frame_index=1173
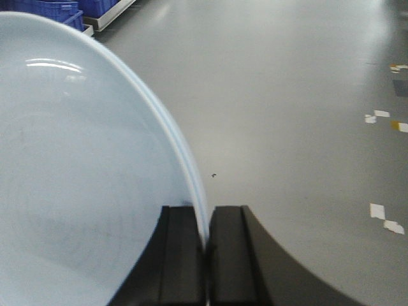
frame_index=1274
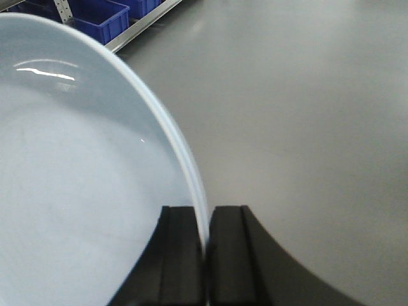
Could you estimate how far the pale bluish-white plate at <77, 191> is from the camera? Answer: 0.15 metres.
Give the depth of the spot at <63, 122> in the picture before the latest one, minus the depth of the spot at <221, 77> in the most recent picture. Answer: -1.58 metres.
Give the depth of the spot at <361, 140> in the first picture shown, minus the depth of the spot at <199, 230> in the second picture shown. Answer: 1.44 metres.
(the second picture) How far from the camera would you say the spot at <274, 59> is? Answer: 1.81 metres.
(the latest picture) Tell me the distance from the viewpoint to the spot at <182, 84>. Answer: 1.72 metres.
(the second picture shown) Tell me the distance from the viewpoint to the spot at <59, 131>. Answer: 0.15 metres.
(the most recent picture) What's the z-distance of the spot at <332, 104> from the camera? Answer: 1.58 metres.
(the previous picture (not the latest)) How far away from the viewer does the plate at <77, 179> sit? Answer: 0.14 metres.
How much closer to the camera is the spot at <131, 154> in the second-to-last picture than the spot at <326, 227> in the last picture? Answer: 1.12 metres.
